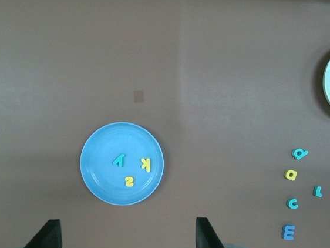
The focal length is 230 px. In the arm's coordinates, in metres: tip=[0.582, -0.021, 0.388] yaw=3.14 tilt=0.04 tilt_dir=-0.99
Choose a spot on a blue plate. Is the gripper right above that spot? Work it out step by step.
Blue plate: at (101, 174)
Where the gripper would land: (143, 152)
Error right in the picture: about -0.103 m
Error up in the picture: about -0.052 m
Picture right, in the arm's axes = (cos(yaw), sin(yaw)) = (cos(3.14), sin(3.14)) = (-1.000, 0.002)
Picture up, in the arm's axes = (-sin(yaw), cos(yaw)) = (-0.002, -1.000)
Move = error right * picture right + error up * picture up = -0.103 * (-1.000, 0.002) + (-0.052) * (-0.002, -1.000) = (0.103, 0.052) m
Goal = tip + move = (0.582, -0.021) + (0.103, 0.052) = (0.685, 0.031) m
Length of the move = sqrt(0.103^2 + 0.052^2) = 0.115 m
Lined up (within 0.02 m)? 0.115 >= 0.02, so no
